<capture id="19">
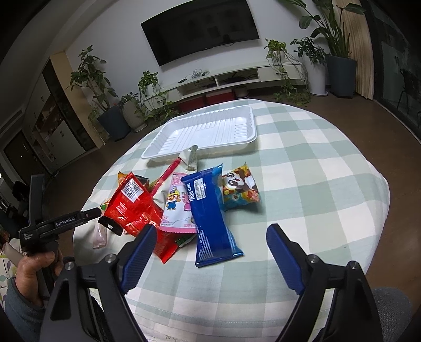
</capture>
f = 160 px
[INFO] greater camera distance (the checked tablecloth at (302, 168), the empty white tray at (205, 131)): the empty white tray
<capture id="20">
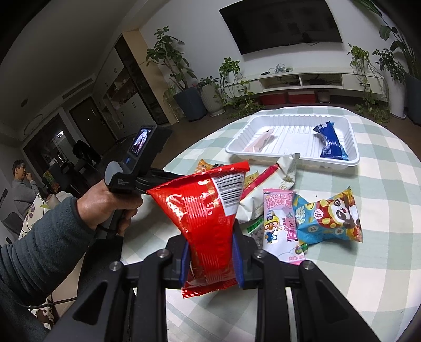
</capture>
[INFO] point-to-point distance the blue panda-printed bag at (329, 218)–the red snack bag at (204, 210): 0.136 m
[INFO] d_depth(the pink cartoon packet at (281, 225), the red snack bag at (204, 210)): 0.051 m
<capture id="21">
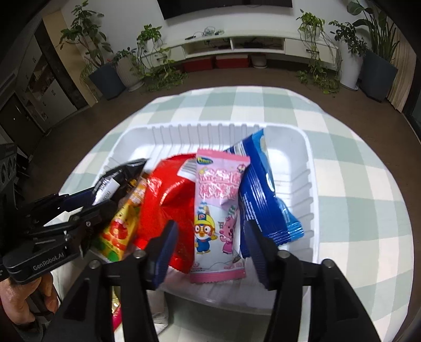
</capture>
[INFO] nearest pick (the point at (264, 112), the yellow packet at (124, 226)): the yellow packet at (124, 226)
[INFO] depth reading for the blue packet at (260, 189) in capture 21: 0.132 m
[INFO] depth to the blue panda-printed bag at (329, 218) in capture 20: 0.136 m
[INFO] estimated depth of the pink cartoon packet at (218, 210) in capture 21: 0.123 m
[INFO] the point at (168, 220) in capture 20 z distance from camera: 0.291 m
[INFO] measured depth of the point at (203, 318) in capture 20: 0.136 m
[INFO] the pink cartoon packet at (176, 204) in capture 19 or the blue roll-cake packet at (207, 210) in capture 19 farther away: the pink cartoon packet
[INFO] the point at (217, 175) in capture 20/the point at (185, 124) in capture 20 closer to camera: the point at (217, 175) in capture 20
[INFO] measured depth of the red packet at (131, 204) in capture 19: 0.186 m
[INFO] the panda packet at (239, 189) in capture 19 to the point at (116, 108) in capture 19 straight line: 2.426 m
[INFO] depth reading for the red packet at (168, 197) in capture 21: 0.134 m
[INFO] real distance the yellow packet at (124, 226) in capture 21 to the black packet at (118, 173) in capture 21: 0.059 m
